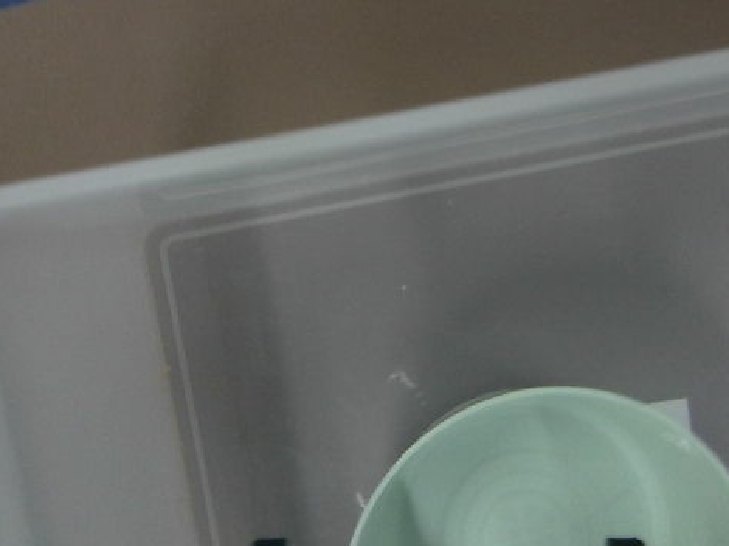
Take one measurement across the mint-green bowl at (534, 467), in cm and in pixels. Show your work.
Real size ≈ 10.2 cm
Edge pixels: (394, 466), (723, 466)
Size in the image = 723 − 394 = 329 px
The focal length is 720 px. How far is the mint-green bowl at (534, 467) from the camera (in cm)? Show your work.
Distance from the camera = focal length × real size ÷ size in the image = 720 × 10.2 ÷ 329 = 22.3 cm
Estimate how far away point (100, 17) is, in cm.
24.6
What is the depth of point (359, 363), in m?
0.246
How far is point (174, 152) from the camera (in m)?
0.247
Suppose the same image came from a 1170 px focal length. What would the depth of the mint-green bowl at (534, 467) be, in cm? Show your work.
Distance from the camera = focal length × real size ÷ size in the image = 1170 × 10.2 ÷ 329 = 36.3 cm
